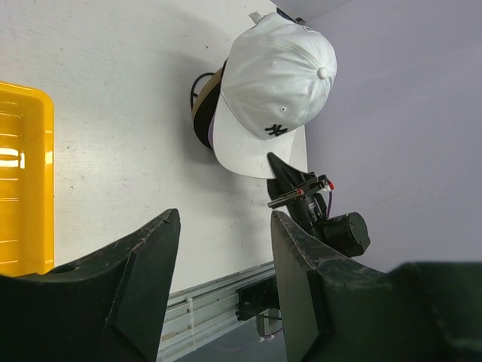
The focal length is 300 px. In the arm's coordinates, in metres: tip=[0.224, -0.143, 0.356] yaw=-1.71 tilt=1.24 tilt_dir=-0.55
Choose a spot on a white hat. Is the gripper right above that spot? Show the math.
White hat: at (280, 71)
Spot straight below the gripper: (45, 225)
Error right in the picture ≈ 0.225 m
Error up in the picture ≈ 0.221 m
Picture right, in the arm's axes = (cos(yaw), sin(yaw)) = (cos(-1.71), sin(-1.71)) = (-0.139, -0.990)
Picture up, in the arm's axes = (-sin(yaw), cos(yaw)) = (0.990, -0.139)
Move = error right × picture right + error up × picture up = 0.225 × (-0.139, -0.990) + 0.221 × (0.990, -0.139) = (0.188, -0.253) m
Goal = tip + move = (0.224, -0.143) + (0.188, -0.253) = (0.412, -0.396) m
Length of the move = √(0.188² + (-0.253)²) = 0.315 m
Lined up (within 0.02 m)? 0.315 ≥ 0.02, so no
